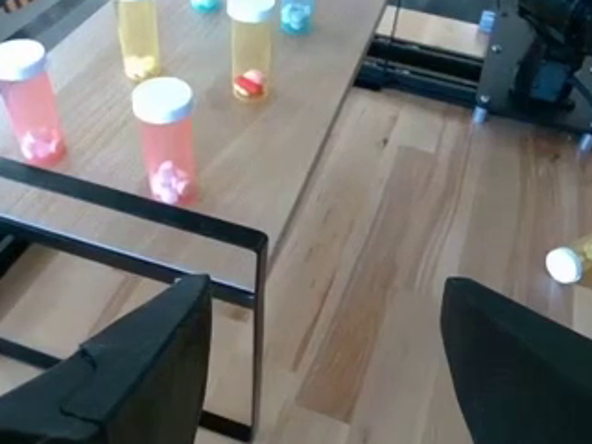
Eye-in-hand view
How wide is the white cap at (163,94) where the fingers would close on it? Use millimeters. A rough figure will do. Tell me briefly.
Around 26 millimetres across.
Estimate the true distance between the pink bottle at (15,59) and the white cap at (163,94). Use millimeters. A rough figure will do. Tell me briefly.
Straight line: 77 millimetres.
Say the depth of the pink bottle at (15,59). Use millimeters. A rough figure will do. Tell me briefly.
Depth: 279 millimetres.
